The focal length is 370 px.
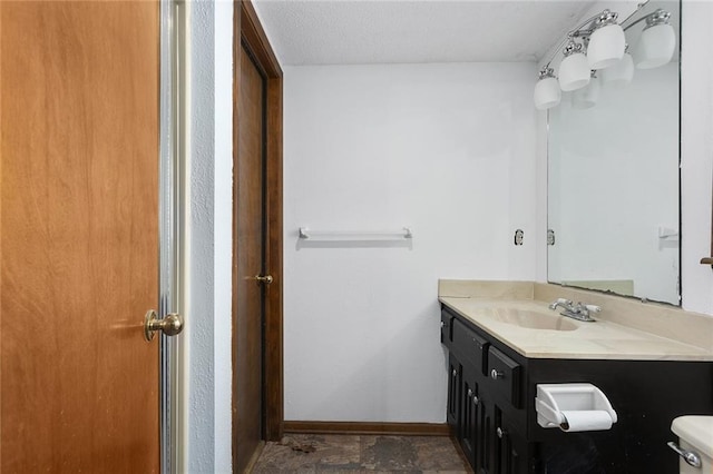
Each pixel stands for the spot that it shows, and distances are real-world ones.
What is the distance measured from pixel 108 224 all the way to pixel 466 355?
1.50 meters

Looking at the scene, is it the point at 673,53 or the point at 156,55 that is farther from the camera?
the point at 673,53

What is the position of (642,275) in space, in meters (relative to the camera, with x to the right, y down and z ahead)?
(1.08, 0.15, 1.40)

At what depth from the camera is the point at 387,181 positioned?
2.24 m

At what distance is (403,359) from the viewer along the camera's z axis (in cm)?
223

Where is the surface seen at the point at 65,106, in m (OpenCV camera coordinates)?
(-0.47, -0.21, 0.59)

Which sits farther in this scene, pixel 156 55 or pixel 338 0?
pixel 338 0

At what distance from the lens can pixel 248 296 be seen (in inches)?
72.4

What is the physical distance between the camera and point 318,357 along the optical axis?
7.38ft

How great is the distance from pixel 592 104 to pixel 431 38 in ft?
2.81

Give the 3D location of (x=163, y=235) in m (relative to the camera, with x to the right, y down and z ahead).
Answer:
(-0.50, 0.00, 0.96)

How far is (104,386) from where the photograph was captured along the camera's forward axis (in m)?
0.70

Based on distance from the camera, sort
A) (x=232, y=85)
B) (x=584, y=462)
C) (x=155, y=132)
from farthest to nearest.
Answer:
(x=232, y=85), (x=584, y=462), (x=155, y=132)

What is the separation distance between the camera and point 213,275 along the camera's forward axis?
1082 mm

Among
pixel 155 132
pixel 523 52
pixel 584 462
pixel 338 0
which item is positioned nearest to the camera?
pixel 155 132

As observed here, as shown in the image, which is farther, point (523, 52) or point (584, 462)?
point (523, 52)

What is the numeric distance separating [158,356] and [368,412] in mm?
1610

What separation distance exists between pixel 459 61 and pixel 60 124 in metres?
2.14

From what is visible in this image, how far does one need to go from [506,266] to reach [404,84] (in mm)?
1259

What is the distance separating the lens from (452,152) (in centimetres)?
223

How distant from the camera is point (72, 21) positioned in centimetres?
61

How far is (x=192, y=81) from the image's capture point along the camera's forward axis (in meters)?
1.06

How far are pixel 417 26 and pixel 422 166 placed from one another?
0.74m
